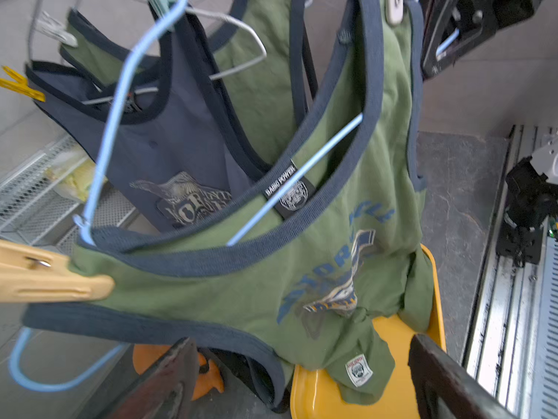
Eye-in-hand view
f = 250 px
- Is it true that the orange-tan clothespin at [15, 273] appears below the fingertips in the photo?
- No.
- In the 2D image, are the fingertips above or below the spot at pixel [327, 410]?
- The fingertips appear above the spot at pixel [327, 410] in the 2D image.
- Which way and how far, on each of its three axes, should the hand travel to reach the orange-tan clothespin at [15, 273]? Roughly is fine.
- Go 13 cm left, 1 cm up and 3 cm forward.
